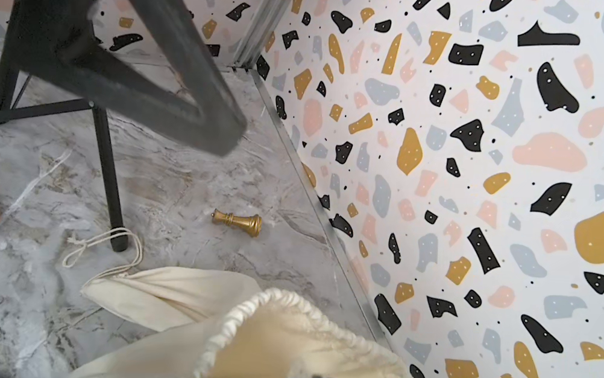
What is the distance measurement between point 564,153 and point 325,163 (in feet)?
1.19

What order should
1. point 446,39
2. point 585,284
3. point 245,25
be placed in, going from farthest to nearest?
point 245,25 → point 446,39 → point 585,284

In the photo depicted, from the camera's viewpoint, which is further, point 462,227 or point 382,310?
point 382,310

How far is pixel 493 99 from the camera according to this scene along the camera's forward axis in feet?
1.60

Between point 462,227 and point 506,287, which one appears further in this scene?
point 462,227

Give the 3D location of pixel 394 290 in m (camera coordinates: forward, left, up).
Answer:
(0.626, -0.144, -0.143)

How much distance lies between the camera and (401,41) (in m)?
0.57

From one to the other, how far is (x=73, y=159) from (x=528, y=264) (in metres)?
0.57

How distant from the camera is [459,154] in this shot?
20.79 inches

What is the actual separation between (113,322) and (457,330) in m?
0.43

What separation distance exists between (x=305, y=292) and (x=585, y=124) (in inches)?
15.51

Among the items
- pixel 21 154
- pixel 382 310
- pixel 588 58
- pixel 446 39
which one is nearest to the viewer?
pixel 588 58

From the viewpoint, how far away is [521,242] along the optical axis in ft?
1.59

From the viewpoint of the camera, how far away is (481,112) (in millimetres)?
501

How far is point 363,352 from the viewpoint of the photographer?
127 mm

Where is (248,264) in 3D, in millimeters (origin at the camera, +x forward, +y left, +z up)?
(559, 72, -95)

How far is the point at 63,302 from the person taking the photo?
0.42 metres

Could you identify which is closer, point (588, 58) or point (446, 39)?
point (588, 58)

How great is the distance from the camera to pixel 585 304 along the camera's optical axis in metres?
0.44

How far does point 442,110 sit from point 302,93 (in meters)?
0.28

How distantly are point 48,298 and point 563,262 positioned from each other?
55.2 cm

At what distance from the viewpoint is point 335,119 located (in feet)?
2.23

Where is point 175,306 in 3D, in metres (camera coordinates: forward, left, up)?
(0.409, 0.125, -0.107)
